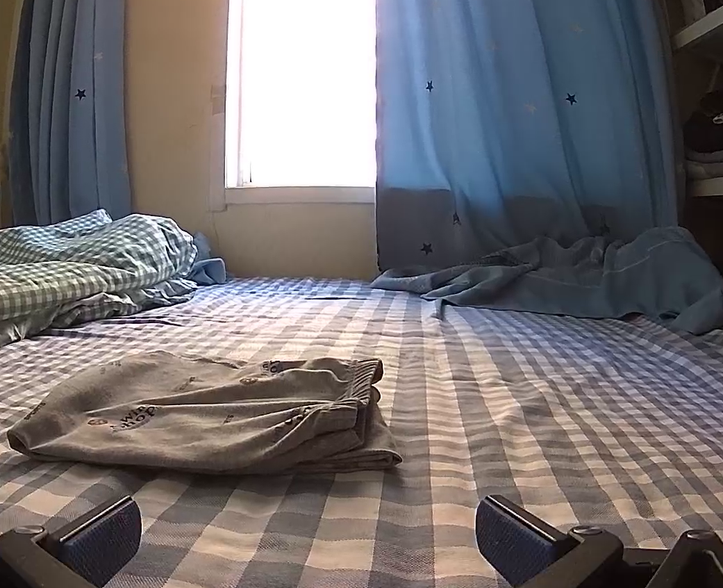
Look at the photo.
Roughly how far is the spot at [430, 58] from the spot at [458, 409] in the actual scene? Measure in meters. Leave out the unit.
1.32
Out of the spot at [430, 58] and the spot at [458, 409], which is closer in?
spot at [458, 409]
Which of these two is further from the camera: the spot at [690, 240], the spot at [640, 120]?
spot at [640, 120]
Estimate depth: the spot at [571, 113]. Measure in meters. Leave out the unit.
1.47
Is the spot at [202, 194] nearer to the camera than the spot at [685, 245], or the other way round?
spot at [685, 245]
